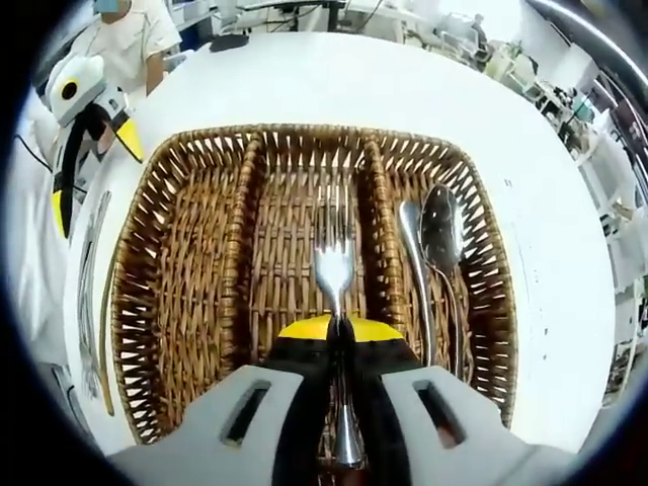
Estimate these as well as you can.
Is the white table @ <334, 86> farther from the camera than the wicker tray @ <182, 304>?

Yes

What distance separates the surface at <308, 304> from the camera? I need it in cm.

Around 12.7 cm

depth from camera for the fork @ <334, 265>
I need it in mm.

Around 137 mm

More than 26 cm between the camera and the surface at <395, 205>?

No

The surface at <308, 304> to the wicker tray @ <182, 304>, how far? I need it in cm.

Around 9.0 cm

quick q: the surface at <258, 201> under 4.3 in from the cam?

No

